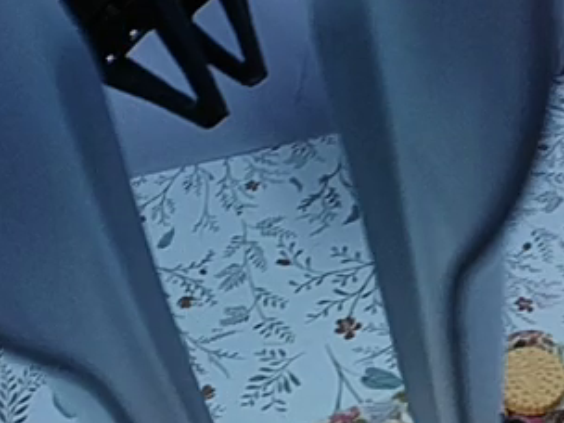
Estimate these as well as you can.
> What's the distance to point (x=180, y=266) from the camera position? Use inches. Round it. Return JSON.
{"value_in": 19}
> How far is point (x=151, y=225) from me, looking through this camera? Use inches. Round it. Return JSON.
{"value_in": 20}
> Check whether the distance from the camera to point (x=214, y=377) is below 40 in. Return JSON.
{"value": true}
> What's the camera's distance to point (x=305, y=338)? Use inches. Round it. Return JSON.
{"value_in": 16}
